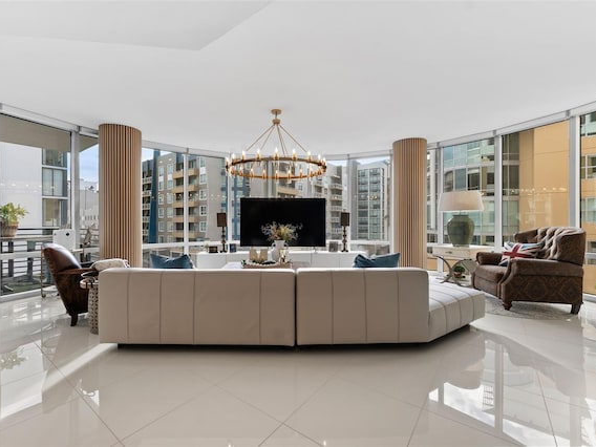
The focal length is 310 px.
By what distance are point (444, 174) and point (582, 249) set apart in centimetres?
290

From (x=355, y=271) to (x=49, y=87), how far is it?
3906mm

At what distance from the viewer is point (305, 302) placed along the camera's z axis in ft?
8.14

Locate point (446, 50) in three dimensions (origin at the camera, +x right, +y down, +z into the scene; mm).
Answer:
(1322, -1539, 2815)

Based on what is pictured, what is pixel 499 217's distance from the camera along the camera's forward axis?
5.54m

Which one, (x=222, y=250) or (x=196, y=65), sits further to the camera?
(x=222, y=250)

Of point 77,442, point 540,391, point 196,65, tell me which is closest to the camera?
point 77,442

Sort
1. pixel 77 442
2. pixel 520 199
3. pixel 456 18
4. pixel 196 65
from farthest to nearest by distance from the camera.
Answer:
pixel 520 199, pixel 196 65, pixel 456 18, pixel 77 442

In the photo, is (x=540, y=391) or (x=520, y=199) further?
(x=520, y=199)

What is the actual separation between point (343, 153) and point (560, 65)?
13.4 ft

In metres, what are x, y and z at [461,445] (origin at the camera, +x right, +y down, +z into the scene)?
(0.76, 1.04, 1.48)

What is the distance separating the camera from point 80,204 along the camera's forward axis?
16.7 ft

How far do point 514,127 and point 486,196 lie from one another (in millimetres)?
1235

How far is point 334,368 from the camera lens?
7.36 feet

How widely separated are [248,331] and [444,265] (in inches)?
194

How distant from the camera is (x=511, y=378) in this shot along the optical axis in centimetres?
212

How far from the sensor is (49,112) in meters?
4.30

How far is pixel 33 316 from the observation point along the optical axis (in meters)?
3.54

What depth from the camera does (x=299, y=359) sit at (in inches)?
94.5

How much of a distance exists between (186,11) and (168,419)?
251 centimetres

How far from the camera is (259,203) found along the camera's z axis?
618 cm

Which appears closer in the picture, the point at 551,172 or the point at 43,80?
the point at 43,80

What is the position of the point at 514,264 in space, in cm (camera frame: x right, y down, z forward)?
(253, 48, 370)
